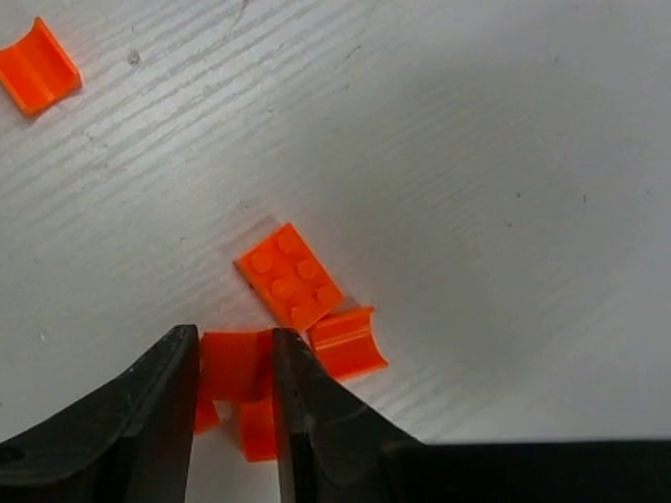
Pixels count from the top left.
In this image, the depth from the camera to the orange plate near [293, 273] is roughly 6 inches.
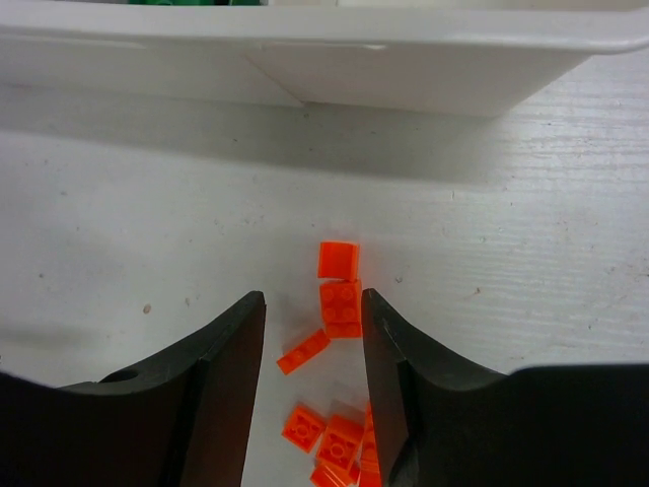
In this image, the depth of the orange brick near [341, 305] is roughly 7 inches.
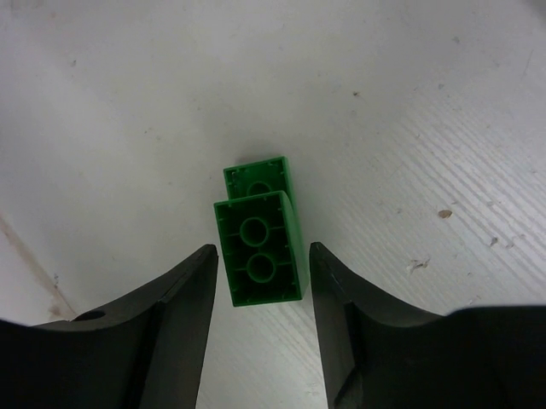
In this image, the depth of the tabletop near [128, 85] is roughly 7 inches.
